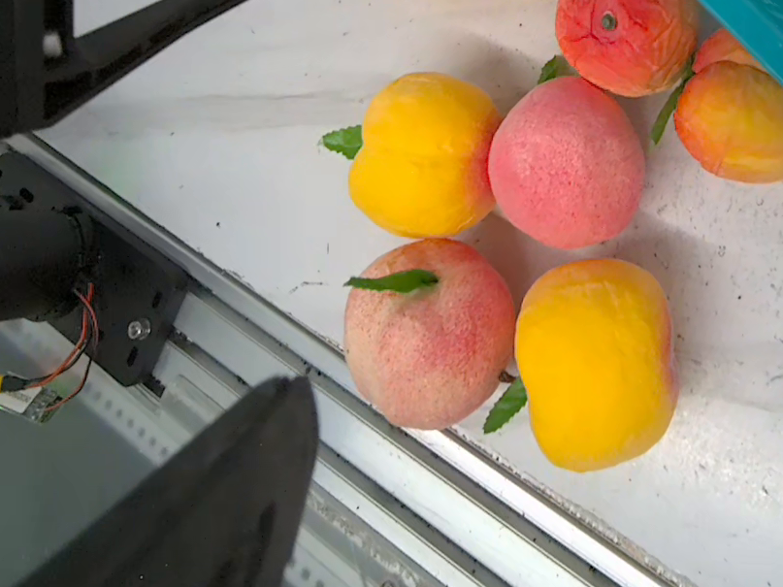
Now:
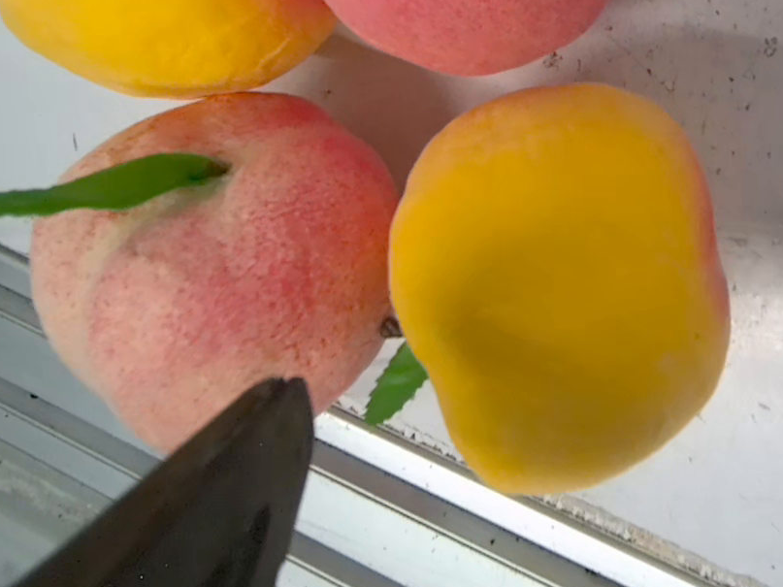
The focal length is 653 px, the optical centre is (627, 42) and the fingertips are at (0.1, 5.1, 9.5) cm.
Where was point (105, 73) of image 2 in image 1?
[391, 225]
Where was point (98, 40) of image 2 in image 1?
[395, 210]
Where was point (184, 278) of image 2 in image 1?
[425, 330]
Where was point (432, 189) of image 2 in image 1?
[538, 304]
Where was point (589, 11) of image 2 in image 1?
[624, 223]
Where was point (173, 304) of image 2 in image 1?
[420, 340]
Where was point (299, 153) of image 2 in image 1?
[473, 276]
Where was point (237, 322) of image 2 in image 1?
[444, 355]
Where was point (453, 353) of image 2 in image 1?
[543, 385]
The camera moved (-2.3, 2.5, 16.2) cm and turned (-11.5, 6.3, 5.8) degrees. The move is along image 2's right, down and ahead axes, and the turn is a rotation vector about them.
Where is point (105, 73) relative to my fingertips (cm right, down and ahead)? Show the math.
Match in image 1: (391, 225)
Lens distortion: small
With the camera's turn undone = (391, 225) rotated by (11.5, -6.3, -5.8) degrees = (331, 121)
Parallax in x = 331 - 105 = 226 px
Pixels from centre = 331 - 627 = -296 px
Depth = (focal length * move right - pixels from centre * move ahead) / parallax = (653 * (-2.3) - (-296) * 16.2) / 226 = (-1501.9 - (-4795.2)) / 226 = 3293.3 / 226 = 14.6 cm
Right of the camera = (x - centre x) * depth / focal length = (105 - 627) * 14.6 / 653 = -11.7 cm
Down from the camera = (y - centre y) * depth / focal length = (73 - 42) * 14.6 / 653 = 0.7 cm
Offset = (right, down, depth) - fingertips = (-11.7, 0.7, 14.6) - (0.1, 5.1, 9.5) = (-11.8, -4.4, 5.1) cm
Between the fingers? no
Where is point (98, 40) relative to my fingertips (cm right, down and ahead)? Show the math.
Match in image 1: (395, 210)
Lens distortion: small
With the camera's turn undone = (395, 210) rotated by (11.5, -6.3, -5.8) degrees = (332, 106)
Parallax in x = 332 - 98 = 234 px
Pixels from centre = 332 - 627 = -295 px
Depth = (focal length * move right - pixels from centre * move ahead) / parallax = (653 * (-2.3) - (-295) * 16.2) / 234 = (-1501.9 - (-4779)) / 234 = 3277.1 / 234 = 14.0 cm
Right of the camera = (x - centre x) * depth / focal length = (98 - 627) * 14.0 / 653 = -11.3 cm
Down from the camera = (y - centre y) * depth / focal length = (40 - 42) * 14.0 / 653 = 0.0 cm
Offset = (right, down, depth) - fingertips = (-11.3, 0.0, 14.0) - (0.1, 5.1, 9.5) = (-11.4, -5.1, 4.5) cm
Between the fingers? no
